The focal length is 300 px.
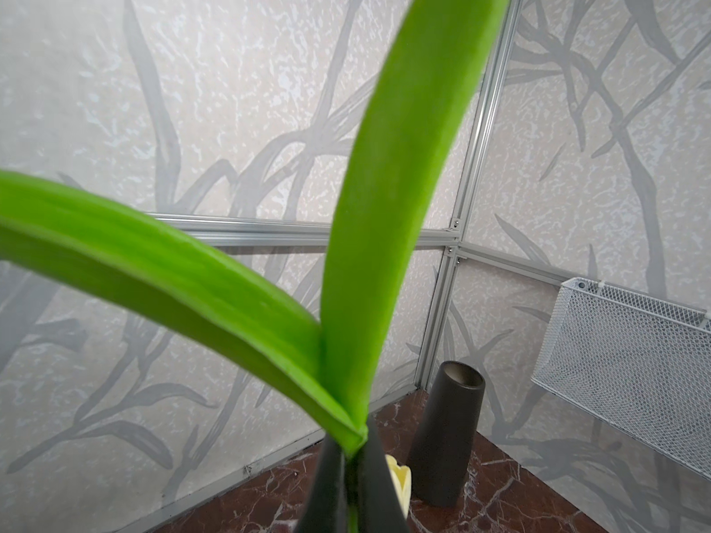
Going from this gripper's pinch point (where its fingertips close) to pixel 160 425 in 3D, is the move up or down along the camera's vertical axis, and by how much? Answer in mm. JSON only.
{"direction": "down", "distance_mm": 157}

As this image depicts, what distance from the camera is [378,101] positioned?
67mm

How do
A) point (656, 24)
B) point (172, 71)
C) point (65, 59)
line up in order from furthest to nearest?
point (656, 24), point (172, 71), point (65, 59)

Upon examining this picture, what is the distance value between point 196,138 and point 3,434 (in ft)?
1.168

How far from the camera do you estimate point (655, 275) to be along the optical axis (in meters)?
0.502

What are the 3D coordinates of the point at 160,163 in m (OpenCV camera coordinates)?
(-0.219, -0.109, 0.335)

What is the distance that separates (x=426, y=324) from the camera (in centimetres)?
80.5

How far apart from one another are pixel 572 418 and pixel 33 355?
843 mm

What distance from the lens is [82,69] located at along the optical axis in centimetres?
27.6

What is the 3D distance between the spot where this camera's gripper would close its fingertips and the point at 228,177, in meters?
0.371

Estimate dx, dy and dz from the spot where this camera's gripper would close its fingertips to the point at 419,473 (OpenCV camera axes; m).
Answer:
(0.108, 0.276, 0.412)

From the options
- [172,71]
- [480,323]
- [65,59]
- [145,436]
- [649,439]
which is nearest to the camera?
[65,59]

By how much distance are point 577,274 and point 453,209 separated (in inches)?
11.16

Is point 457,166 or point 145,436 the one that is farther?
point 457,166

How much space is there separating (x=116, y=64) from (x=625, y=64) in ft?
2.458

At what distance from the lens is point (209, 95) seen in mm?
346

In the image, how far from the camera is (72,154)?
0.287 metres

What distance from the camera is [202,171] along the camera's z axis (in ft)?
1.197

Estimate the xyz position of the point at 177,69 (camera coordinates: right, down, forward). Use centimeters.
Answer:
(-19.2, -19.9, 32.1)

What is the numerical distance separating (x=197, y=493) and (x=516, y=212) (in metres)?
0.772

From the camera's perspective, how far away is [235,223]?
1.205 ft

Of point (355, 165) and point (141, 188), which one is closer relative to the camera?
point (355, 165)

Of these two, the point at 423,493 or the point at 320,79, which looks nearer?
the point at 320,79

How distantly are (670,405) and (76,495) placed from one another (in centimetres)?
85.6

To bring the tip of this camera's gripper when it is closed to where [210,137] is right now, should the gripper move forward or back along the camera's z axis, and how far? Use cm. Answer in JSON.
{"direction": "forward", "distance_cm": 26.5}

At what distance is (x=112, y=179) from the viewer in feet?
1.024

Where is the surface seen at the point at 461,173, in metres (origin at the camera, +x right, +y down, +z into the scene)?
(0.252, -0.206, 0.710)
